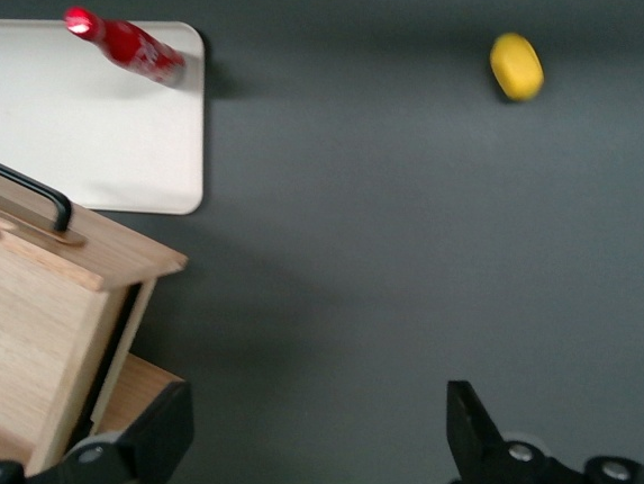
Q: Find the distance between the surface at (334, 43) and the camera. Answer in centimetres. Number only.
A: 59.6
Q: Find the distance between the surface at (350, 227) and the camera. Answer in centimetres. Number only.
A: 62.8
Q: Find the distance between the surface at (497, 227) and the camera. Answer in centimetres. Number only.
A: 60.0
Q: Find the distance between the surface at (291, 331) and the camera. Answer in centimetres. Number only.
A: 66.1
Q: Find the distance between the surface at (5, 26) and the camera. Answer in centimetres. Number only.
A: 65.0
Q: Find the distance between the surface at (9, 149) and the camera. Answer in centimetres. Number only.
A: 67.4
